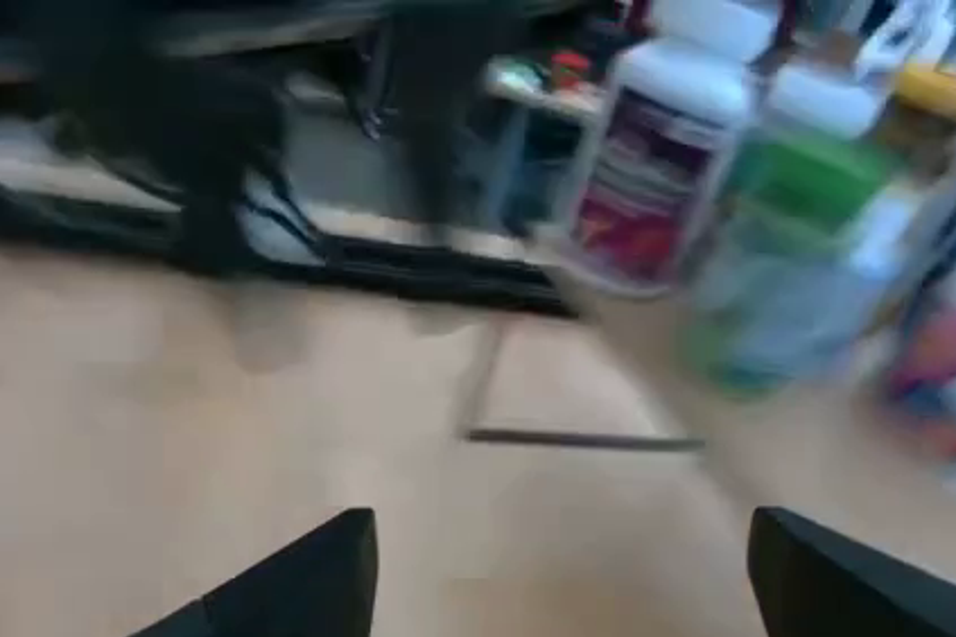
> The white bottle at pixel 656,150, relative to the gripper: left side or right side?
Right.
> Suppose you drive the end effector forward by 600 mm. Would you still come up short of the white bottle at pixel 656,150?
Nope.
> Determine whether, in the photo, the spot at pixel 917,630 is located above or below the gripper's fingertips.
Below.
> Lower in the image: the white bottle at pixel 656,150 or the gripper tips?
The gripper tips.
